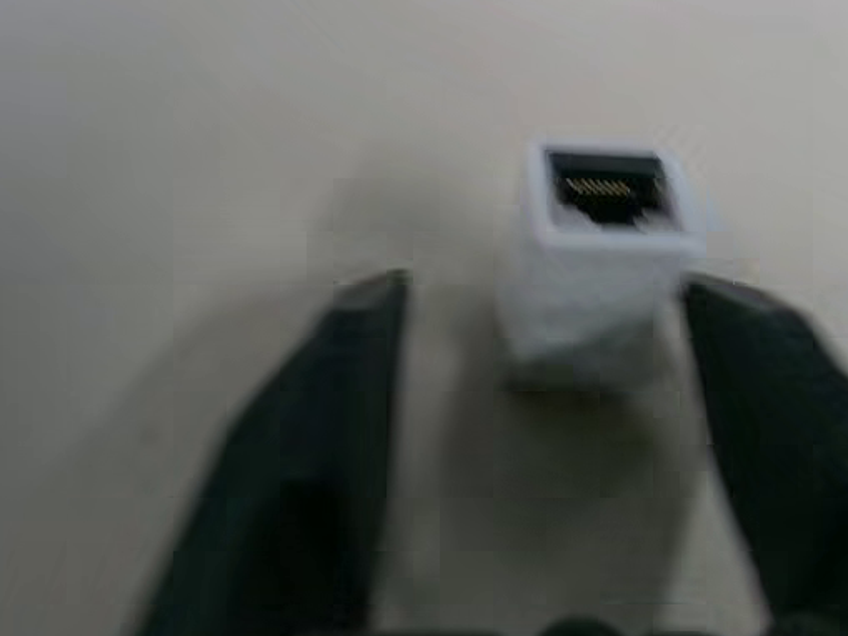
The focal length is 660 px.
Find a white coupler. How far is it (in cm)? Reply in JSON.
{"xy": [600, 260], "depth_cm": 8.6}
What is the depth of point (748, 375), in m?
0.083
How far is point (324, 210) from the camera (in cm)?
10.8
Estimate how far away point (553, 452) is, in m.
0.089
